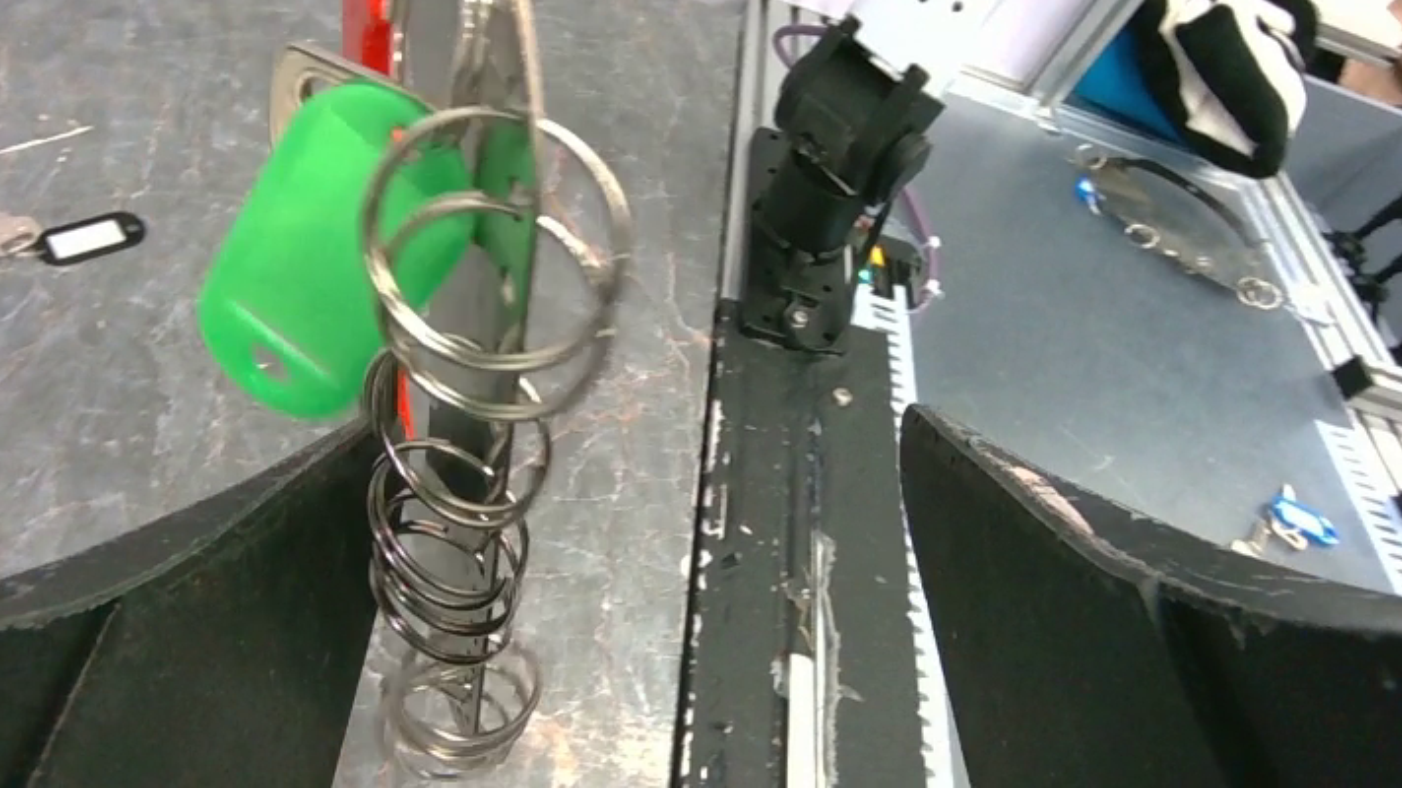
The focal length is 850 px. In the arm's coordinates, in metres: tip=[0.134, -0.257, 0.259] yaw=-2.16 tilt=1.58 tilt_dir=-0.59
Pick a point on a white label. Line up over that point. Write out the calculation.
White label: at (91, 237)
Where the gripper would land: (498, 755)
Error right in the image ≈ -0.229 m
Error up in the image ≈ 0.222 m
Image right, in the arm's axes = (cos(yaw), sin(yaw)) = (cos(-2.16), sin(-2.16)) = (-0.556, -0.831)
Image up, in the arm's axes = (-sin(yaw), cos(yaw)) = (0.831, -0.556)
Move = error right × image right + error up × image up = -0.229 × (-0.556, -0.831) + 0.222 × (0.831, -0.556) = (0.312, 0.067) m
Goal = tip + move = (0.134, -0.257) + (0.312, 0.067) = (0.446, -0.190) m
Length of the move = √(0.312² + 0.067²) = 0.319 m
Lined up to begin with (within 0.02 m)? 0.319 ≥ 0.02, so no
